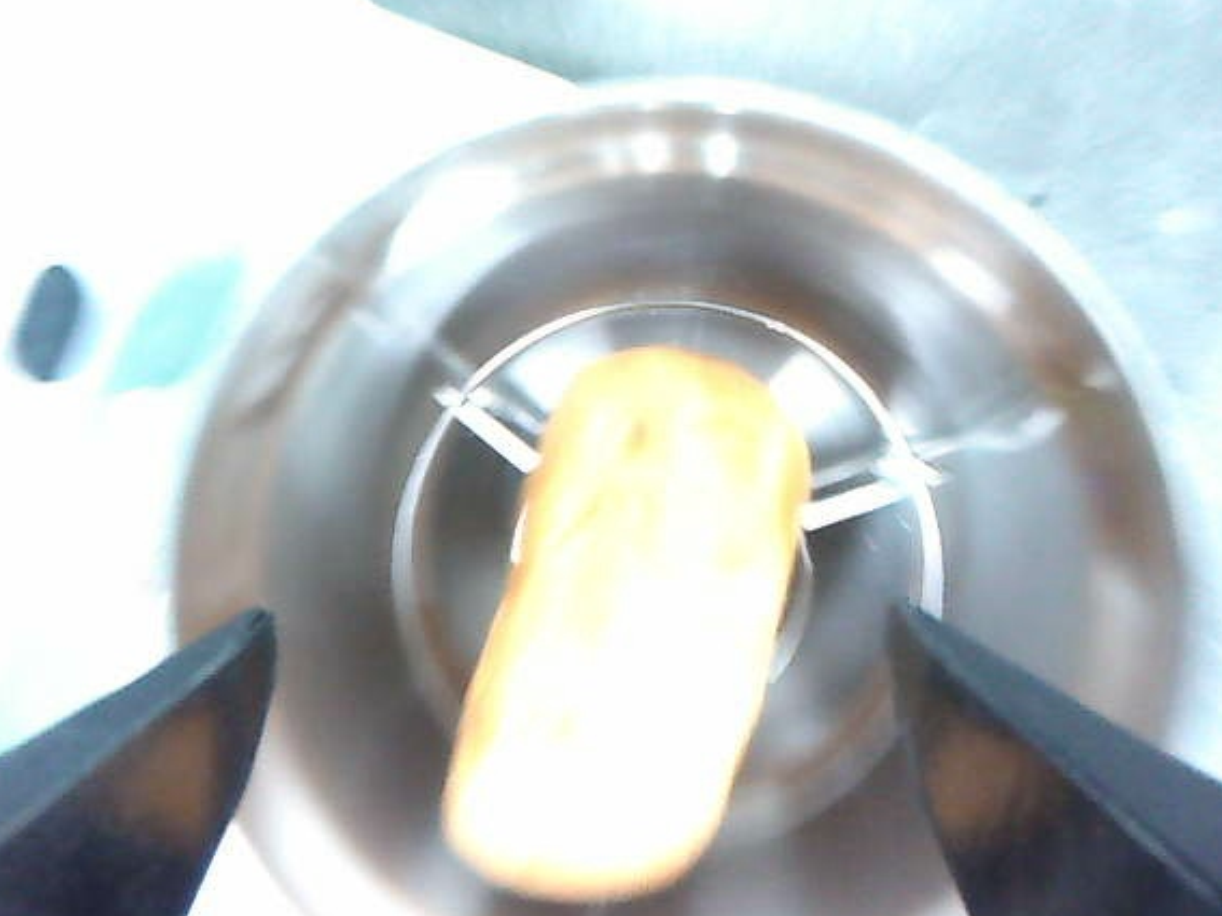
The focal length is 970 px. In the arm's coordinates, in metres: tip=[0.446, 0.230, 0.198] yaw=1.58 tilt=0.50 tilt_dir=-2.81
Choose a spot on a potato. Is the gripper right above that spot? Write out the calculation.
Potato: at (630, 613)
Going straight down, the gripper lands at: (615, 612)
Error right in the picture ≈ 0.002 m
Error up in the picture ≈ 0.000 m
Picture right, in the arm's axes = (cos(yaw), sin(yaw)) = (cos(1.58), sin(1.58)) = (-0.009, 1.000)
Picture up, in the arm's axes = (-sin(yaw), cos(yaw)) = (-1.000, -0.009)
Move = error right × picture right + error up × picture up = 0.002 × (-0.009, 1.000) + 0.000 × (-1.000, -0.009) = (0.000, 0.002) m
Target = tip + move = (0.446, 0.230) + (0.000, 0.002) = (0.446, 0.232) m
Distance to move = √(0.000² + 0.002²) = 0.002 m
Lined up (within 0.02 m)? 0.002 < 0.02, so yes
